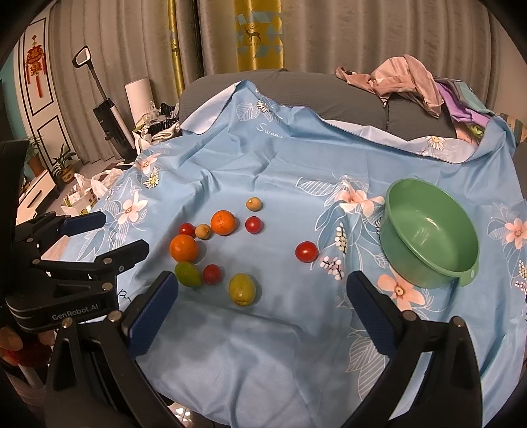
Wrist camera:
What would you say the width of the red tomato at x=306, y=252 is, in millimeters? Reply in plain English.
Measured across, the red tomato at x=306, y=252 comes to 34 mm.
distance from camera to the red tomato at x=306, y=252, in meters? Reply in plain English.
The camera sees the red tomato at x=306, y=252 at a depth of 0.282 m.
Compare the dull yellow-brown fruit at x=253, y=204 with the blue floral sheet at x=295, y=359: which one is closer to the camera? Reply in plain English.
Of the dull yellow-brown fruit at x=253, y=204 and the blue floral sheet at x=295, y=359, nearest the camera position is the blue floral sheet.
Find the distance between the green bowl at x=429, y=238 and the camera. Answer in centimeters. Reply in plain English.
The green bowl at x=429, y=238 sits 29.0 cm from the camera.
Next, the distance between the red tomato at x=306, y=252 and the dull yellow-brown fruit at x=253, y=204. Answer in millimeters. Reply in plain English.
In the real scene, the red tomato at x=306, y=252 and the dull yellow-brown fruit at x=253, y=204 are separated by 137 mm, point to point.
